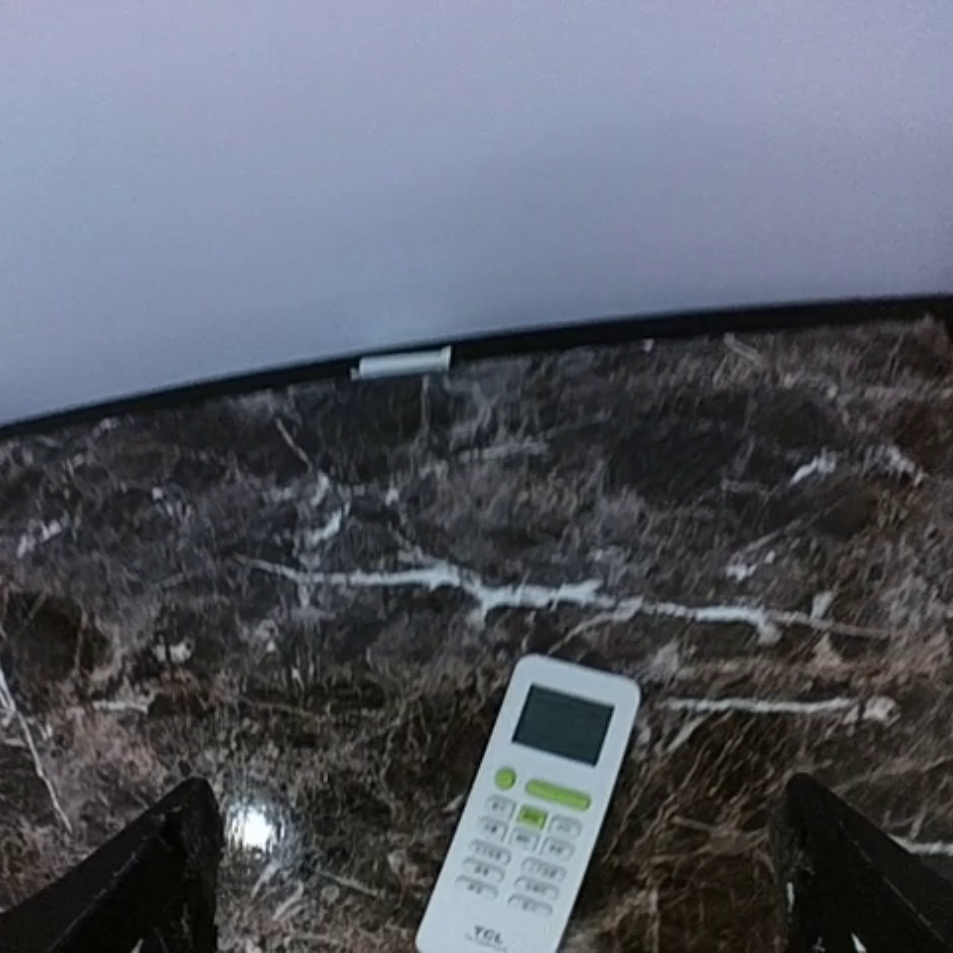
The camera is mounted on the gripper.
[INFO] the white remote control L/R of the jaws: Right.
[INFO] the white remote control forward separation from the jaw tips along the approach axis: 3.9 inches.
